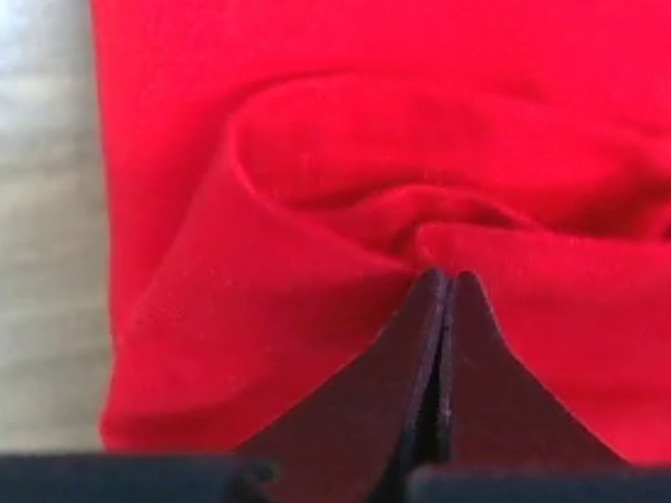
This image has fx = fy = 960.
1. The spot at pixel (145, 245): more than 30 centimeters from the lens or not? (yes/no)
no
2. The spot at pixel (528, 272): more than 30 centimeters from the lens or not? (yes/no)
no
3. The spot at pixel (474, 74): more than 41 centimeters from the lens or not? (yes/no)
no
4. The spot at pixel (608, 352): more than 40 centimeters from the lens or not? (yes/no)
no
